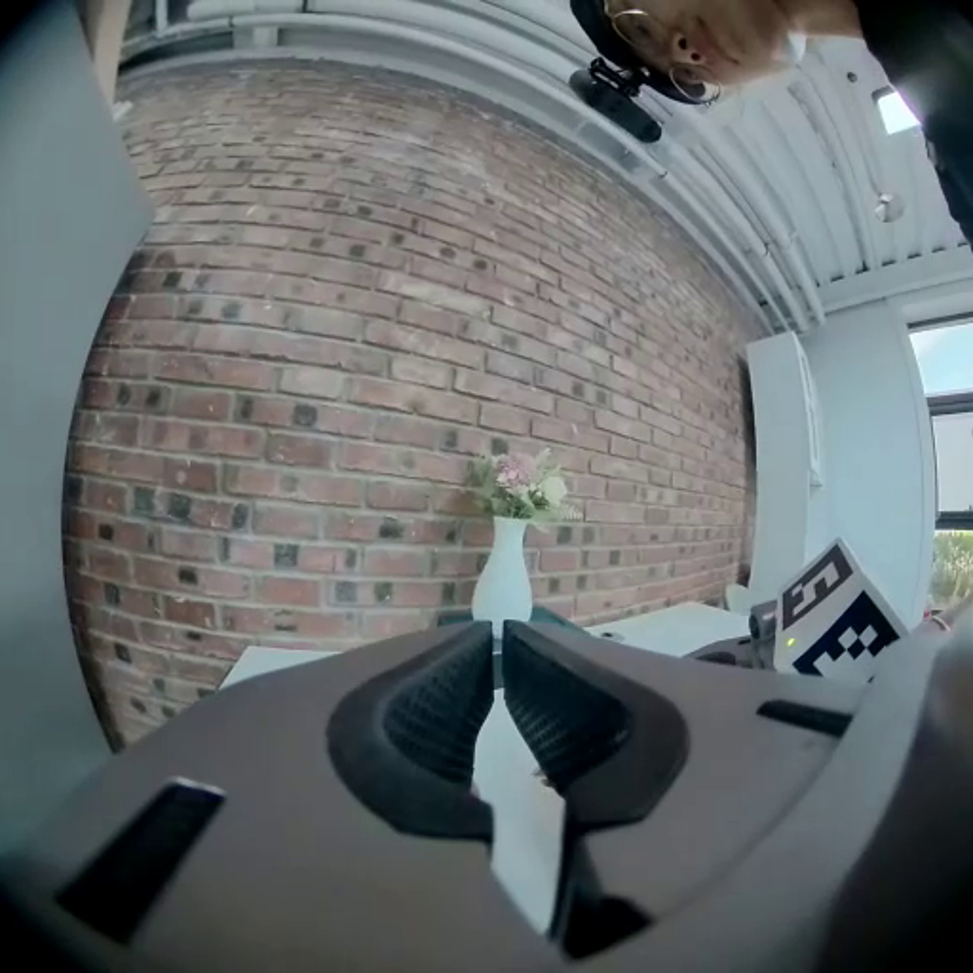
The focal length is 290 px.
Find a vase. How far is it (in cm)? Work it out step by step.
Pixel: (504, 590)
Endpoints: (501, 517), (501, 624)
Apparent size = 624 − 517 = 107 px
Physical size ≈ 18.0 cm
Depth = focal length × physical size / apparent size = 290 × 18.0 / 107 = 48.8 cm
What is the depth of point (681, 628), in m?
0.662
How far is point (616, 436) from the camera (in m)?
0.759
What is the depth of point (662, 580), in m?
0.850
